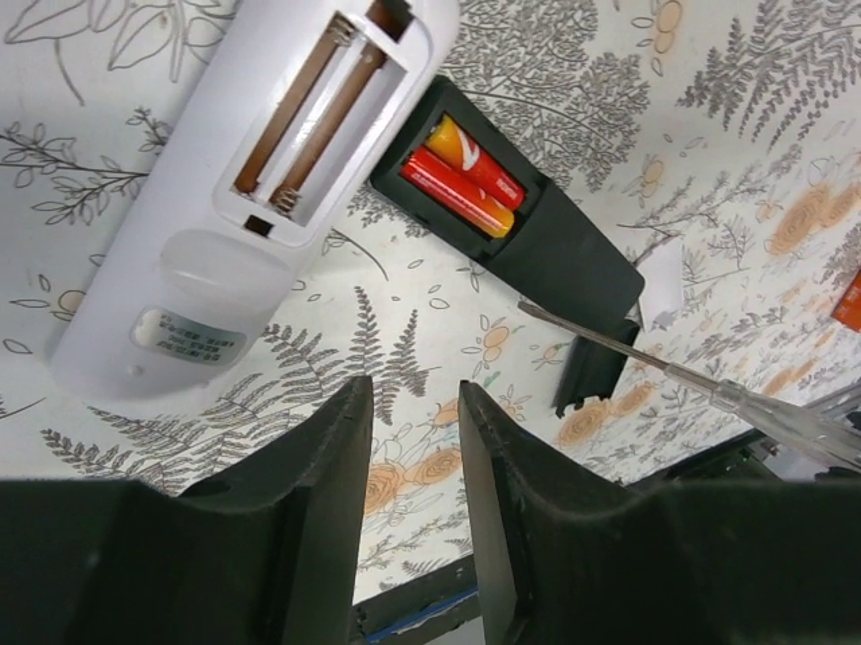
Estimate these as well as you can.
Need to know: does aligning with the screwdriver require a leftward move of the jaws? Reply YES or NO.
=> NO
